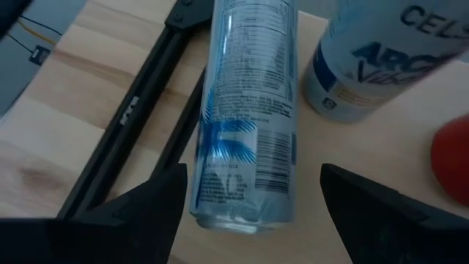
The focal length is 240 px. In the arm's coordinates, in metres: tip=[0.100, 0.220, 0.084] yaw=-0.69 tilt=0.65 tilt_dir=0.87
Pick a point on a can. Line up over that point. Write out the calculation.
Can: pixel (246, 118)
Spot straight below the gripper: (258, 175)
Gap right in the image ≈ -0.005 m
Gap up in the image ≈ 0.027 m
Image right, in the arm's axes = (cos(yaw), sin(yaw)) = (cos(-0.69), sin(-0.69)) = (0.771, -0.637)
Image up, in the arm's axes = (-sin(yaw), cos(yaw)) = (0.637, 0.771)
Move = gap right × image right + gap up × image up = -0.005 × (0.771, -0.637) + 0.027 × (0.637, 0.771) = (0.013, 0.024) m
Target = tip + move = (0.100, 0.220) + (0.013, 0.024) = (0.113, 0.244) m
Length of the move = √(0.013² + 0.024²) = 0.027 m
Lined up to begin with (within 0.02 m)? 0.027 ≥ 0.02, so no
